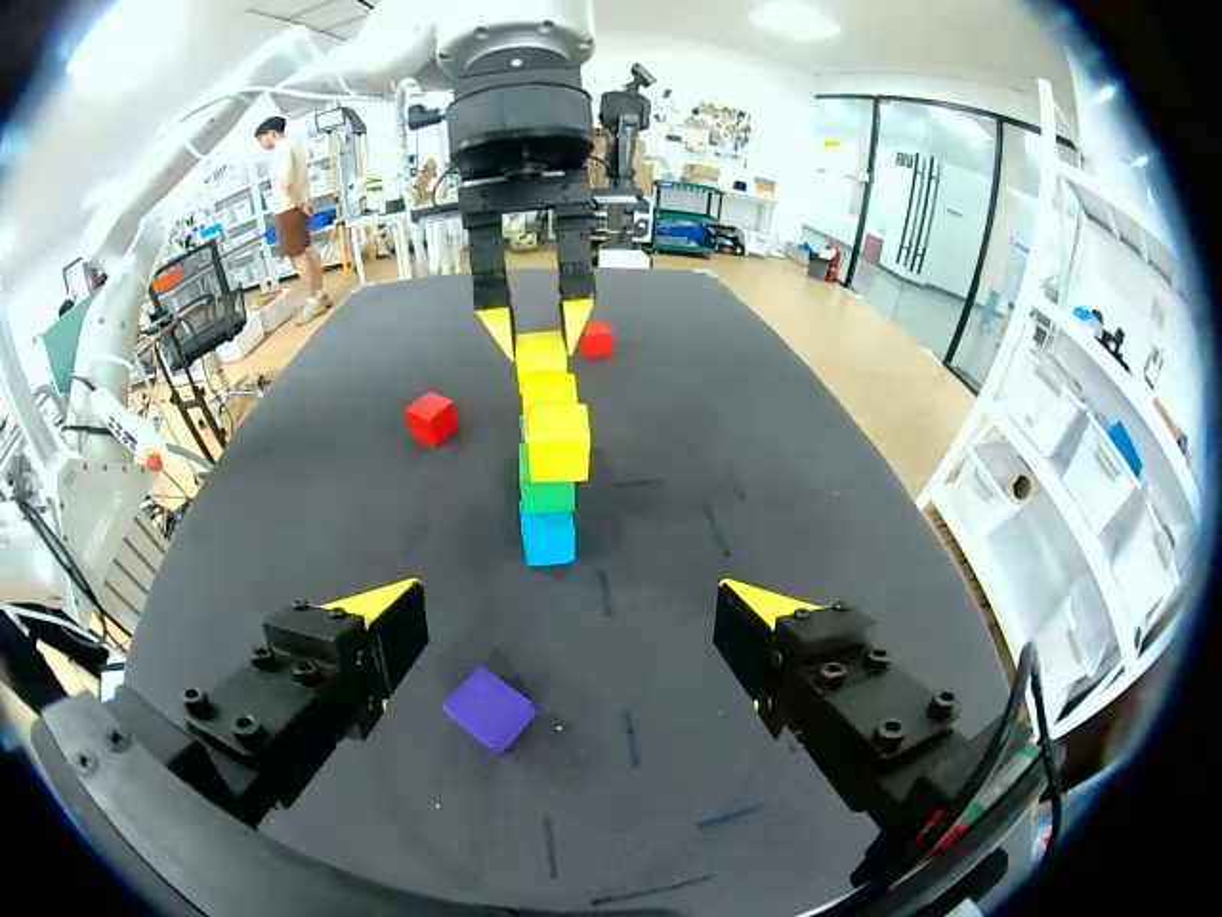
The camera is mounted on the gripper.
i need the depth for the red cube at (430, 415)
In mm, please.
I'd say 305 mm.
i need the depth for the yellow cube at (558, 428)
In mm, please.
I'd say 201 mm.
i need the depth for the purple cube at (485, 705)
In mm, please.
I'd say 148 mm.
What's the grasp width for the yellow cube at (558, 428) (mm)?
Looks like 31 mm.
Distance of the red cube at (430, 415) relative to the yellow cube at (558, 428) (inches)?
approx 6.0 in
